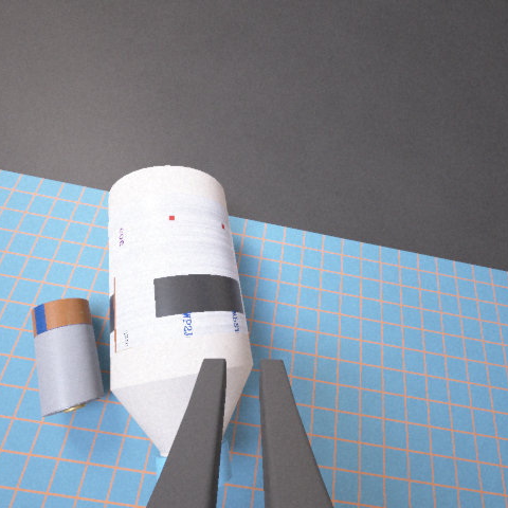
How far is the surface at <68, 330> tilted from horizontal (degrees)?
27 degrees

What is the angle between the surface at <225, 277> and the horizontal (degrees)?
47 degrees

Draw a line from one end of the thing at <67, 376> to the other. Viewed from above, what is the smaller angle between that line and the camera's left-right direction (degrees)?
71 degrees

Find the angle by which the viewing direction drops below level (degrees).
66 degrees

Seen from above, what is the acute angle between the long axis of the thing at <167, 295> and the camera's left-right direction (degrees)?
80 degrees

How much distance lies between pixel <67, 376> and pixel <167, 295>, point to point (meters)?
0.07 meters

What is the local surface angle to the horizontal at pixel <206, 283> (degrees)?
27 degrees

